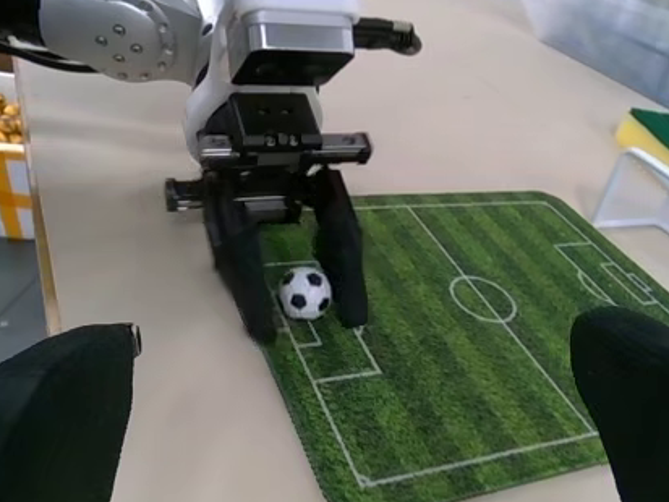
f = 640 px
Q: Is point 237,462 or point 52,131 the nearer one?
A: point 237,462
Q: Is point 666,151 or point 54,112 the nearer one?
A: point 54,112
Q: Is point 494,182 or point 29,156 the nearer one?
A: point 29,156
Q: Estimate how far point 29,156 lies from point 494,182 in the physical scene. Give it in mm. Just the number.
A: 292
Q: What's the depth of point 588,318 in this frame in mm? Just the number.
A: 95
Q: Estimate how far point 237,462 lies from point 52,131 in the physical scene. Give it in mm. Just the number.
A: 257
